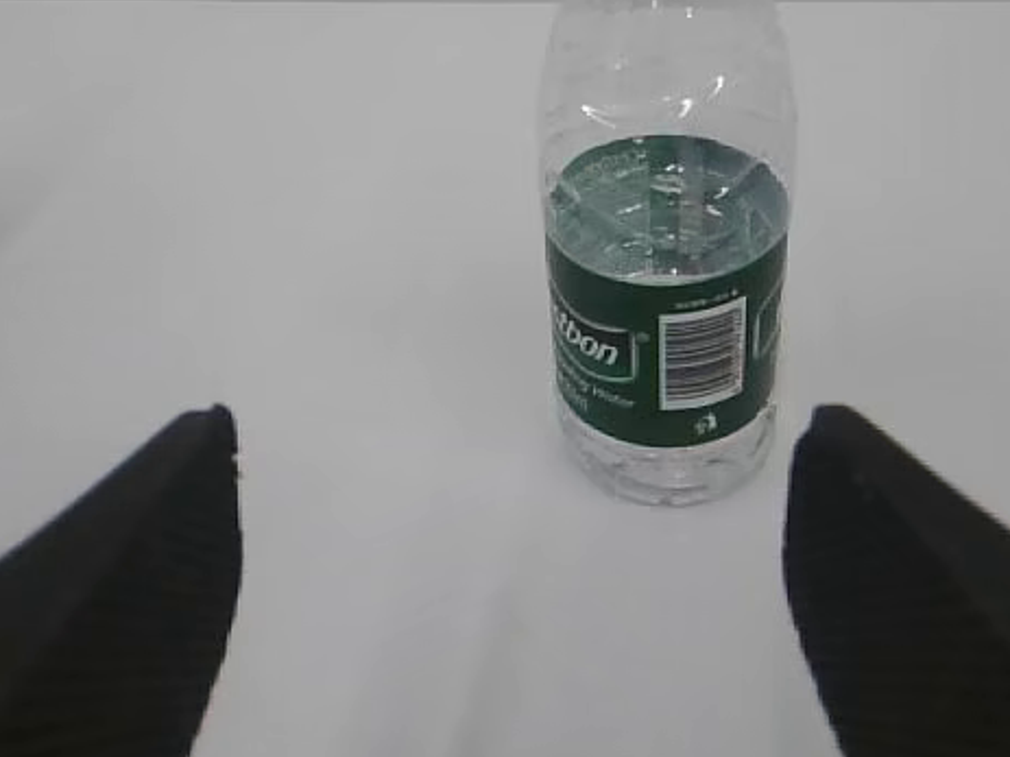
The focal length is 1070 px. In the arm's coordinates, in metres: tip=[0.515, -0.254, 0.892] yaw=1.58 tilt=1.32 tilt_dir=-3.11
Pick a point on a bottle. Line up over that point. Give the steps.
Bottle: at (668, 265)
Where the gripper would land: below the image
Offset right in the image ~ 0.033 m
Offset up in the image ~ 0.098 m
Image right, in the arm's axes = (cos(yaw), sin(yaw)) = (cos(1.58), sin(1.58)) = (-0.009, 1.000)
Image up, in the arm's axes = (-sin(yaw), cos(yaw)) = (-1.000, -0.009)
Move = offset right * image right + offset up * image up = 0.033 * (-0.009, 1.000) + 0.098 * (-1.000, -0.009) = (-0.098, 0.032) m
Goal = tip + move = (0.515, -0.254) + (-0.098, 0.032) = (0.417, -0.222) m
Length of the move = sqrt((-0.098)**2 + 0.032**2) = 0.103 m
Lined up before the move (within 0.02 m)? 0.103 >= 0.02, so no
